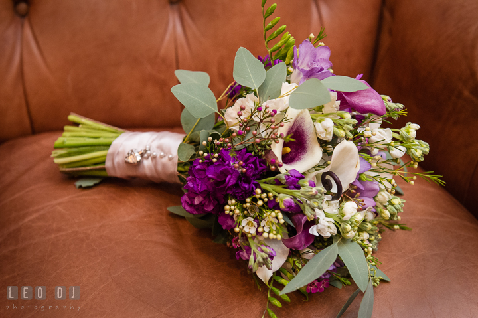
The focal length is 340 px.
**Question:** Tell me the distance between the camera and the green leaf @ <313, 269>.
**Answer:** 0.308 metres

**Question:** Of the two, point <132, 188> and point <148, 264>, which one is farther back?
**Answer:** point <132, 188>

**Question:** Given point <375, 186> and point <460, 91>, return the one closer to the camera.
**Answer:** point <375, 186>

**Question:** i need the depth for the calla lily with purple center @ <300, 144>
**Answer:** 0.338 metres

